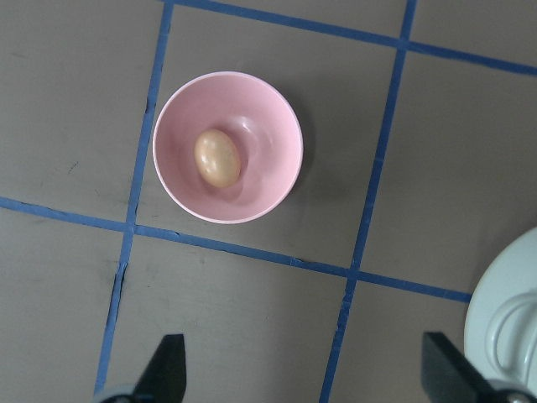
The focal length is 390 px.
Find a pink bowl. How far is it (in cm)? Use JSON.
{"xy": [237, 104], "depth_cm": 38.1}
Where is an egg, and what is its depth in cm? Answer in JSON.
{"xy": [216, 157], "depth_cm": 36.7}
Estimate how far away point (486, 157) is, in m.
0.395
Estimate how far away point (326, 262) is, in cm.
40.6
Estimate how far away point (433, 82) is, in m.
0.392
